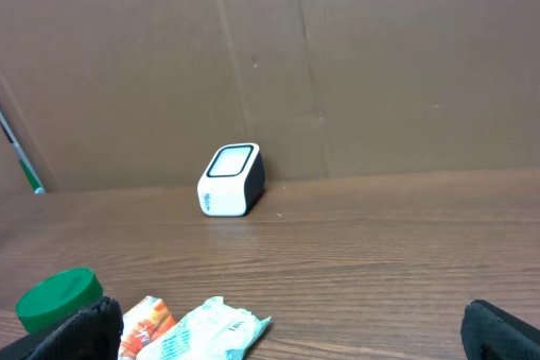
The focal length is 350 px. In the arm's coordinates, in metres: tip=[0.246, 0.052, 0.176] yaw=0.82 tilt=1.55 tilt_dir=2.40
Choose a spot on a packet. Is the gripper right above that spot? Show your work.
Packet: pixel (194, 355)
Spot straight below the gripper: below the picture
Error right in the picture ≈ -0.123 m
Error up in the picture ≈ 0.134 m
Picture right, in the arm's axes = (cos(yaw), sin(yaw)) = (cos(0.82), sin(0.82)) = (0.682, 0.731)
Picture up, in the arm's axes = (-sin(yaw), cos(yaw)) = (-0.731, 0.682)
Move = error right × picture right + error up × picture up = -0.123 × (0.682, 0.731) + 0.134 × (-0.731, 0.682) = (-0.182, 0.001) m
Goal = tip + move = (0.246, 0.052) + (-0.182, 0.001) = (0.064, 0.053) m
Length of the move = √((-0.182)² + 0.001²) = 0.182 m
Lined up (within 0.02 m)? 0.182 ≥ 0.02, so no
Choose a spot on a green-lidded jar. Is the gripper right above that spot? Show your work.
Green-lidded jar: pixel (70, 291)
Spot straight below the gripper: below the picture
Error right in the picture ≈ -0.234 m
Error up in the picture ≈ 0.169 m
Picture right, in the arm's axes = (cos(yaw), sin(yaw)) = (cos(0.82), sin(0.82)) = (0.682, 0.731)
Picture up, in the arm's axes = (-sin(yaw), cos(yaw)) = (-0.731, 0.682)
Move = error right × picture right + error up × picture up = -0.234 × (0.682, 0.731) + 0.169 × (-0.731, 0.682) = (-0.283, -0.056) m
Goal = tip + move = (0.246, 0.052) + (-0.283, -0.056) = (-0.037, -0.004) m
Length of the move = √((-0.283)² + (-0.056)²) = 0.288 m
Lined up (within 0.02 m)? 0.288 ≥ 0.02, so no
